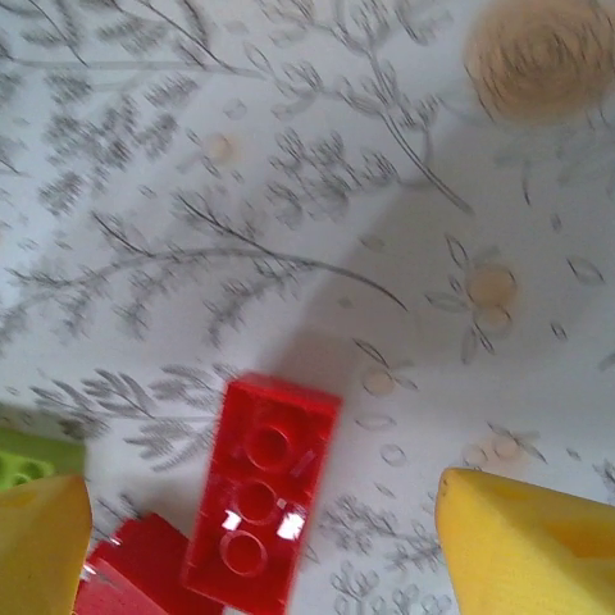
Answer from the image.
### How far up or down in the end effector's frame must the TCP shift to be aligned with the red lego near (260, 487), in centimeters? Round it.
Down 3 centimeters.

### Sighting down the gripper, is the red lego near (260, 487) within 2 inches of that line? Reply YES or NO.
YES.

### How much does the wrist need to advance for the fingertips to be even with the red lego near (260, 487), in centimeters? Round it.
Approx. 4 centimeters.

